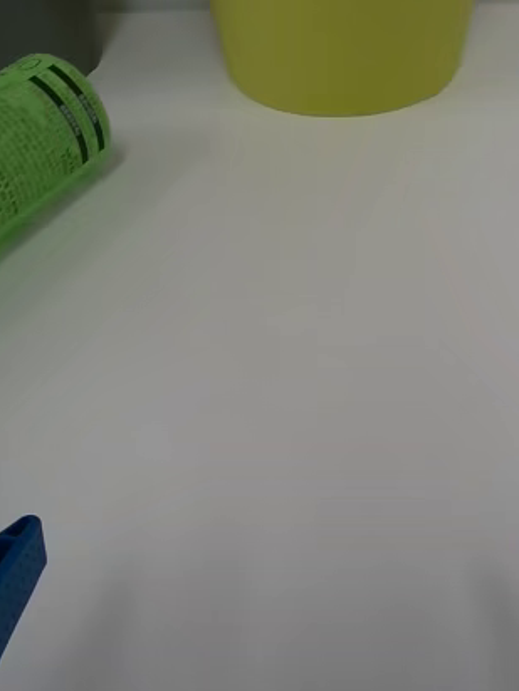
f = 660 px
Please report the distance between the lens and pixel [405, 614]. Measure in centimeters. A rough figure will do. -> 20 centimeters
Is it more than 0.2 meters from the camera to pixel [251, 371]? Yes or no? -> Yes
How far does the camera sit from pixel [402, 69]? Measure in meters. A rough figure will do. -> 0.37 meters
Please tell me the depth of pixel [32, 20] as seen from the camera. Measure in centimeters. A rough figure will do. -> 40 centimeters
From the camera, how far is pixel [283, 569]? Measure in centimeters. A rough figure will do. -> 21 centimeters
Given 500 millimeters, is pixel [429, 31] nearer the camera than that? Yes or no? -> Yes
